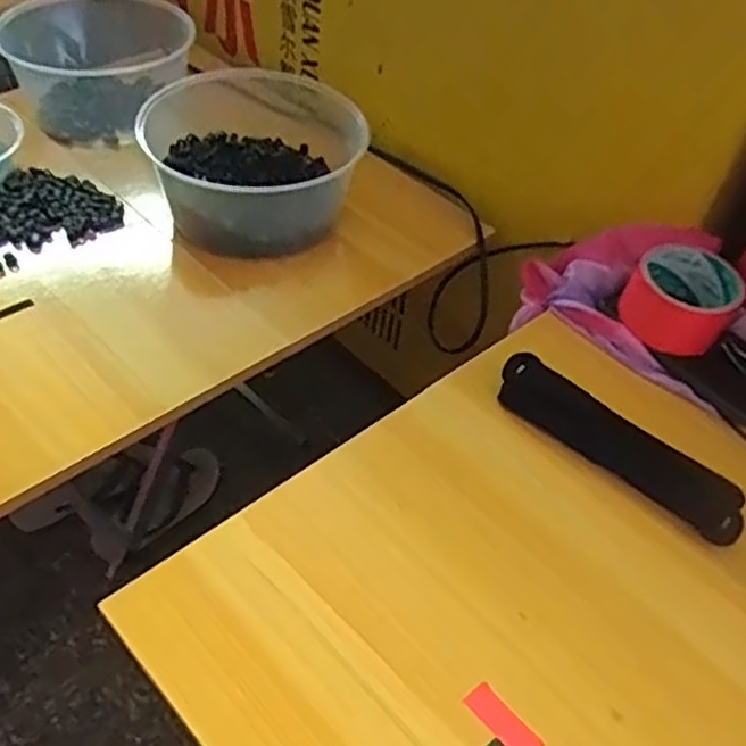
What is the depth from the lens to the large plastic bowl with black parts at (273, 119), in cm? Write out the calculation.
Edges: (135, 141), (370, 141)
Real size across the view ~ 24.8 cm
Apparent size = 370 - 135 = 235 px
Focal length ~ 750 px
Depth = focal length * real size / apparent size = 750 * 24.8 / 235 = 79.1 cm
